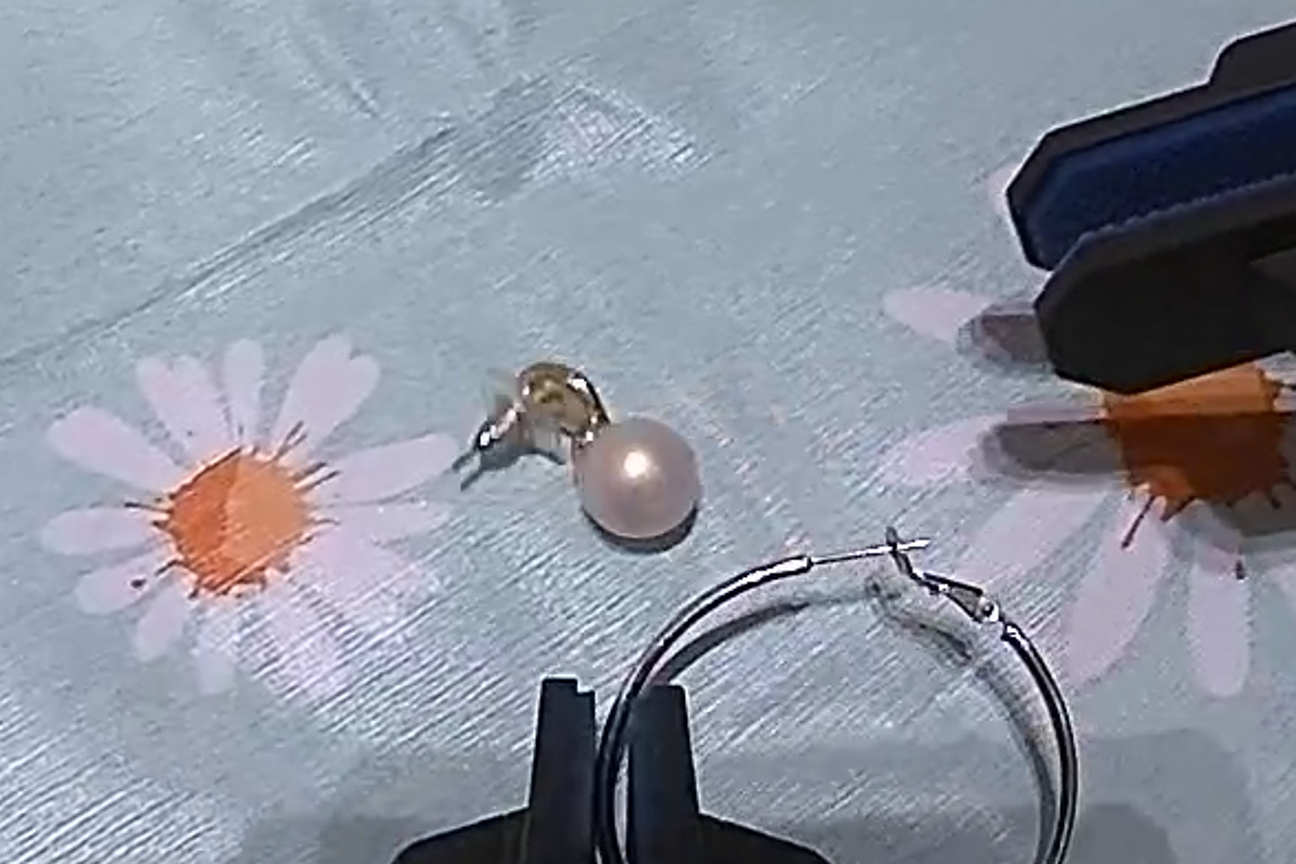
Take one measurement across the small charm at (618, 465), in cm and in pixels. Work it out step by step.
Real span ~ 2.2 cm
Edge pixels: (495, 409), (699, 502)
Span in the image = sqrt((699 - 495)**2 + (502 - 409)**2) = 224 px
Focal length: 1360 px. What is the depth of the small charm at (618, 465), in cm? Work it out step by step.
Depth = focal length * real span / span in the image = 1360 * 2.2 / 224 = 13.4 cm
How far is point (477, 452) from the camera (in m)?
0.134
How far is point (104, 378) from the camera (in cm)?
13.4
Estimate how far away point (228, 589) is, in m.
0.126
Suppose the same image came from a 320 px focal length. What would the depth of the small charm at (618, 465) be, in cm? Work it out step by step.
Depth = focal length * real span / span in the image = 320 * 2.2 / 224 = 3.1 cm
